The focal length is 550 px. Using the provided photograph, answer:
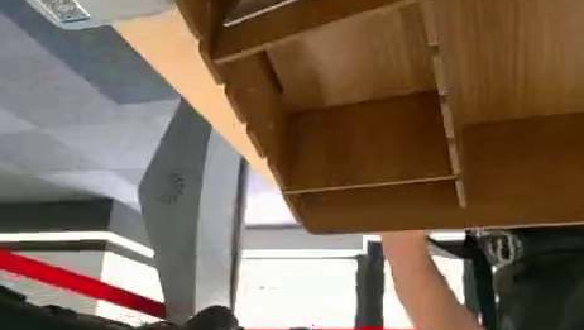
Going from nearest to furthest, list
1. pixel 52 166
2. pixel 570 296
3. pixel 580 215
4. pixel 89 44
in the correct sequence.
pixel 580 215, pixel 570 296, pixel 89 44, pixel 52 166

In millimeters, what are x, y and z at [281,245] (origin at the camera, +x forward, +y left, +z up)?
(3829, 77, -574)

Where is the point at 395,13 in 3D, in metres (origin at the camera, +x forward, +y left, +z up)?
(0.274, -0.050, 0.073)

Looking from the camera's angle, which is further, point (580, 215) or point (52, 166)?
point (52, 166)

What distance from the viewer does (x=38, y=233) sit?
3.538 metres

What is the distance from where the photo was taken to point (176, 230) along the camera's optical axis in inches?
55.98

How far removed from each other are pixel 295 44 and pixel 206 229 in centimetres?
119.7

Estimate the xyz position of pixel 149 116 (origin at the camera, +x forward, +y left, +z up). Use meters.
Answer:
(2.335, 0.599, 0.198)

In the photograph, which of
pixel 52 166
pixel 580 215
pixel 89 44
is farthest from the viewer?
pixel 52 166

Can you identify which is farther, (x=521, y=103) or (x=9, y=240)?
(x=9, y=240)

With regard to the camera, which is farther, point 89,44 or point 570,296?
point 89,44

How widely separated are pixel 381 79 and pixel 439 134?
4.4 cm

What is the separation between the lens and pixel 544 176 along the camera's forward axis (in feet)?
0.955

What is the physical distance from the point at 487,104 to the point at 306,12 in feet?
0.409

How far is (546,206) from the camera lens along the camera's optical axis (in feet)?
0.931

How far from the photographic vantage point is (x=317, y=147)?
320mm

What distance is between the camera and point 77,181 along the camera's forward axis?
3.170 m

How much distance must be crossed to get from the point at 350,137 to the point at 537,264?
30.69 inches

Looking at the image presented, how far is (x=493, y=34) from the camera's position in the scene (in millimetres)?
273

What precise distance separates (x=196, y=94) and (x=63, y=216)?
11.069ft

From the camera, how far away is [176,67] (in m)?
0.432

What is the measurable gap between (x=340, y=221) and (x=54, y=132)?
2469mm

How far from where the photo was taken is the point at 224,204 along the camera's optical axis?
5.134ft
